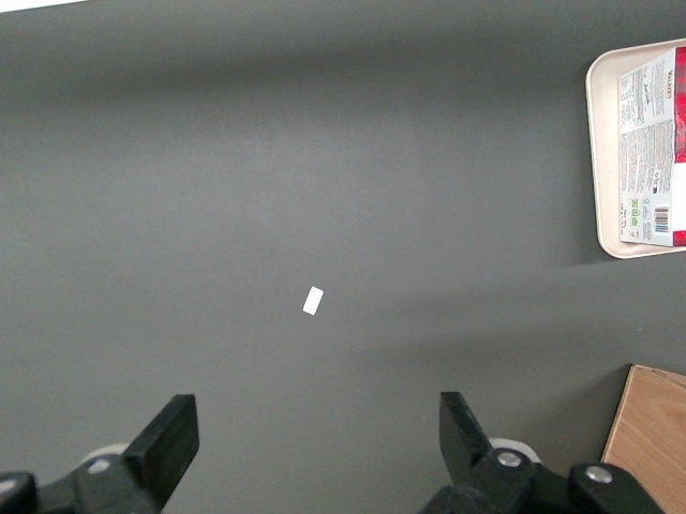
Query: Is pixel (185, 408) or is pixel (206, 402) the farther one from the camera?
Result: Pixel (206, 402)
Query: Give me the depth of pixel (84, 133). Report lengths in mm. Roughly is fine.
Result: 562 millimetres
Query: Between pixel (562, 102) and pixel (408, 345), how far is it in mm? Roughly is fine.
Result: 378 millimetres
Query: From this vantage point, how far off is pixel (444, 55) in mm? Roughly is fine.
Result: 532 millimetres
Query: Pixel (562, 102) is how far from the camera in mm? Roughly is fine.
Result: 532 millimetres
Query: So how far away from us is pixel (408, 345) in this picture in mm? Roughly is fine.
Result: 583 millimetres
